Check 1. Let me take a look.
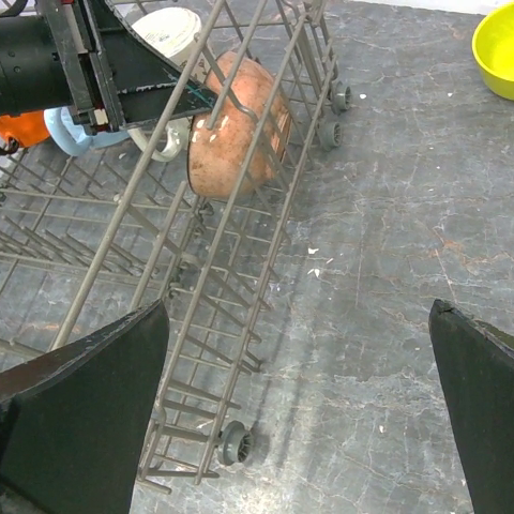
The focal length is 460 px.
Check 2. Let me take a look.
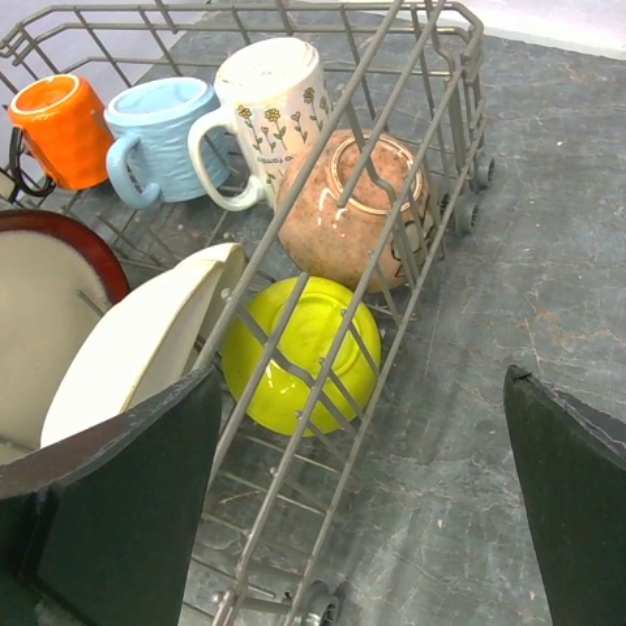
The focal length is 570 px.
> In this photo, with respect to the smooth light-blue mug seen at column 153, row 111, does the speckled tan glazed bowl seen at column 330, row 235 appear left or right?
right
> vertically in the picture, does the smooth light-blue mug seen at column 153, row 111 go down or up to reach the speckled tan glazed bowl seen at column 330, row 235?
down
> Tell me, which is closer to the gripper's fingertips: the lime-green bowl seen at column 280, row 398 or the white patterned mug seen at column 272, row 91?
the lime-green bowl
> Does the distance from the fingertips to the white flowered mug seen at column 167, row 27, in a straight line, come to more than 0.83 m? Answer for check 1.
no
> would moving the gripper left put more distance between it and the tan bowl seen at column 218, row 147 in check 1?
no
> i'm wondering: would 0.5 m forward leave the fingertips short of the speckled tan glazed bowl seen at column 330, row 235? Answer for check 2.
no
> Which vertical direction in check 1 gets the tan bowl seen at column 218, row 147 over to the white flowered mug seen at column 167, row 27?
up
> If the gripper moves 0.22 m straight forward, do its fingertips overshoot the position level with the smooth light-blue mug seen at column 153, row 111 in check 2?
no
